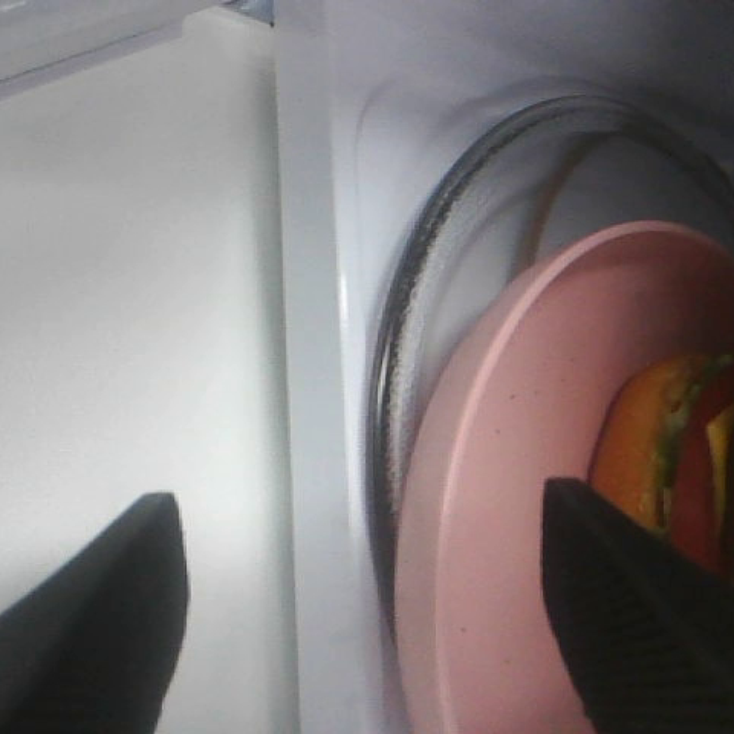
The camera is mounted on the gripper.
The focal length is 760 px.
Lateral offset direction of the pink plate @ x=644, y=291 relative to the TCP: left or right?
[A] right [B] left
[A]
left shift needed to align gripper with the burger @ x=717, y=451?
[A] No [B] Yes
[A]
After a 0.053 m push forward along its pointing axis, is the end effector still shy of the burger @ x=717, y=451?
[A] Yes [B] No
[A]
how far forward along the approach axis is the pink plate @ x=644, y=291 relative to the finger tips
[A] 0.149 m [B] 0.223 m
[A]
